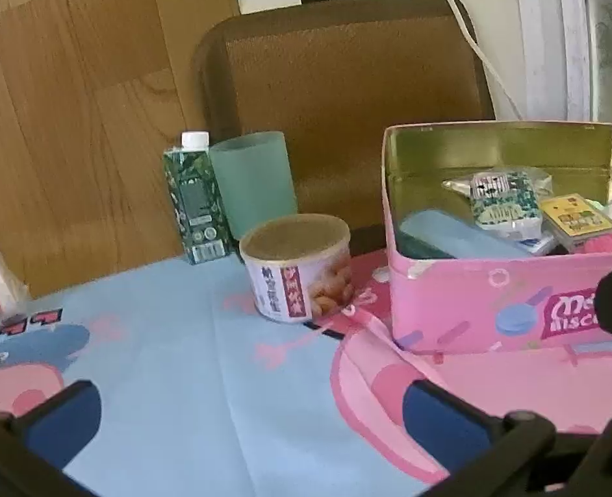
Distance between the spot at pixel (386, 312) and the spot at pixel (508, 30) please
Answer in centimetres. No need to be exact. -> Around 49 cm.
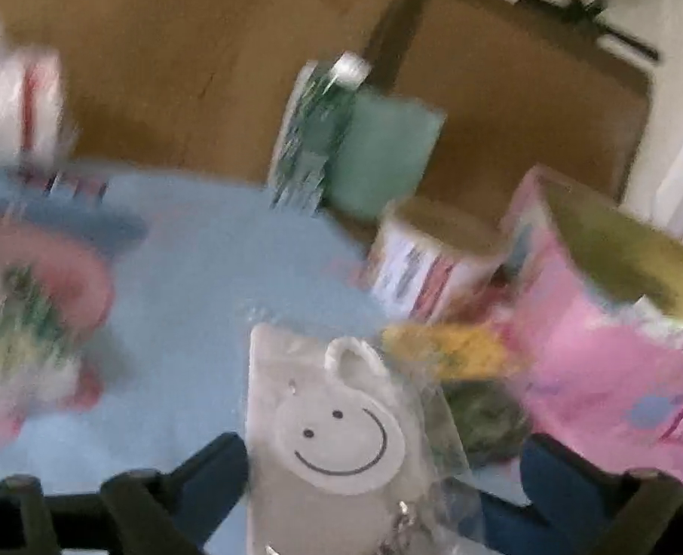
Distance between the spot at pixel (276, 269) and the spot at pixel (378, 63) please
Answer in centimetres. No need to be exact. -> Around 24 cm.
